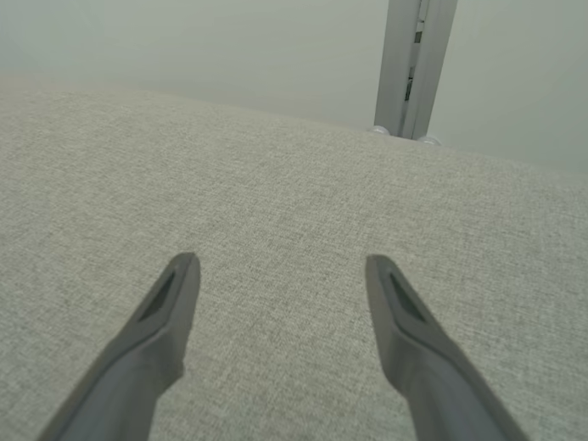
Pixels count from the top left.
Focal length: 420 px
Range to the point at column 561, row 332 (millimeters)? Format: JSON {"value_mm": 158}
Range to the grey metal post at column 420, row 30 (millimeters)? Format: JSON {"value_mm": 530}
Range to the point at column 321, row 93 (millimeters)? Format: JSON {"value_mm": 618}
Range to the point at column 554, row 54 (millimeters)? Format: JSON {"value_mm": 484}
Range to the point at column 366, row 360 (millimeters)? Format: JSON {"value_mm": 145}
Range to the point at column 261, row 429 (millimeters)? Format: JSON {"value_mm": 126}
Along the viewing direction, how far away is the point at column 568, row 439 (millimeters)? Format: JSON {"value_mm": 126}
